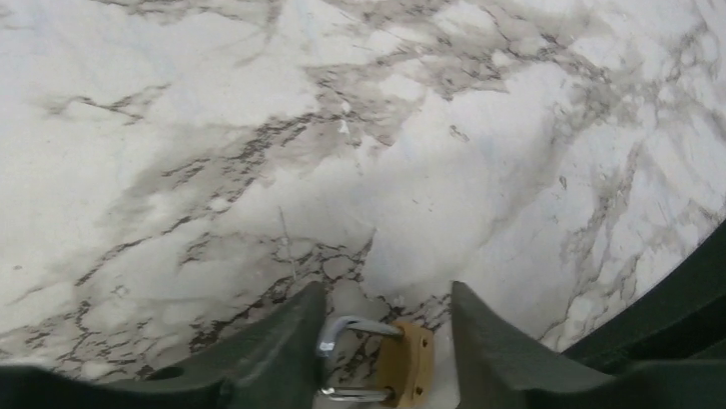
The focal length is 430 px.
### What side-to-side motion aligns the claw with the brass padlock at column 405, row 356, in metres?
Right: 0.006 m

